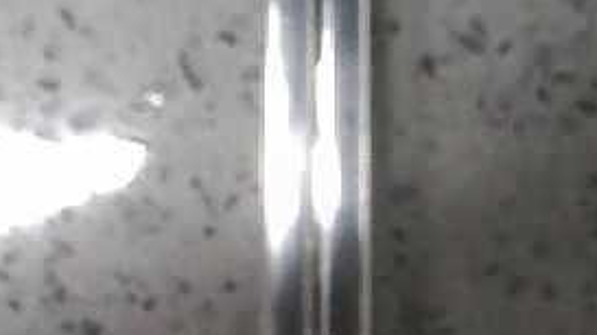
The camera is 0.109 metres above the work surface.
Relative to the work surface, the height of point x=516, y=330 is 0.000 metres.
